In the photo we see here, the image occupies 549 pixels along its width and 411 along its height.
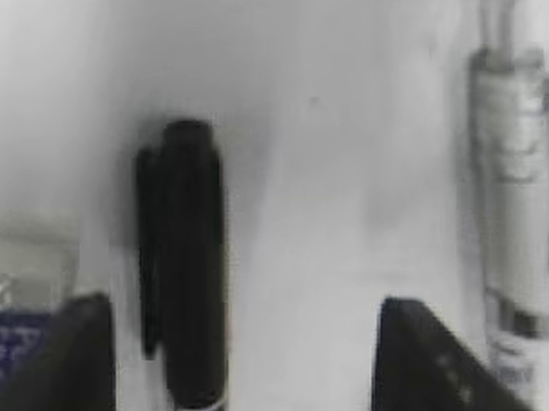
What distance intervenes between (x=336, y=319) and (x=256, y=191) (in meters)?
0.031

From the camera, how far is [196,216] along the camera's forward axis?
13.5 centimetres

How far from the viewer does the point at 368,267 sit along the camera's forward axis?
0.156 m

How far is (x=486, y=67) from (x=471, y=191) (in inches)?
0.96

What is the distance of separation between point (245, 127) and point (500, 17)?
42 millimetres

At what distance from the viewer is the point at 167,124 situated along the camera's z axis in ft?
0.441

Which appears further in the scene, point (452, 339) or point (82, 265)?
point (82, 265)

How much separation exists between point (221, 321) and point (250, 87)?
3.9 cm

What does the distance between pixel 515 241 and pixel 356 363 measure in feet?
0.122

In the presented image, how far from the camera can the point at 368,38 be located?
13.4 cm

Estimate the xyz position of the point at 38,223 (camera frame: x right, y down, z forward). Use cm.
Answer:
(-3.7, 0.3, 13.9)

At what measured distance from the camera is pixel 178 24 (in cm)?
12.7

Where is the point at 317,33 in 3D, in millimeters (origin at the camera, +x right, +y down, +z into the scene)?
(7, -26, 132)

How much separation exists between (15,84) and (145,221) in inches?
1.12

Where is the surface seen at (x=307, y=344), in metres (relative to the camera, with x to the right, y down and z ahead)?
(0.006, 0.025, 0.162)

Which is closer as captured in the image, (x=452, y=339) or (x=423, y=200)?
(x=452, y=339)

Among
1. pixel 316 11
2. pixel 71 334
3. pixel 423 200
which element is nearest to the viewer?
pixel 71 334

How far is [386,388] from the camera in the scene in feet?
0.373

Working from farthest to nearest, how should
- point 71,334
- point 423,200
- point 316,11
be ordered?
point 423,200, point 316,11, point 71,334

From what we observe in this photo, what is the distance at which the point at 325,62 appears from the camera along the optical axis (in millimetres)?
135

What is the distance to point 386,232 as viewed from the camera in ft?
0.501

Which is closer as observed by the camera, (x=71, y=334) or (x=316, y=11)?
(x=71, y=334)

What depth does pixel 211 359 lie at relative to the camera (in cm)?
14.8
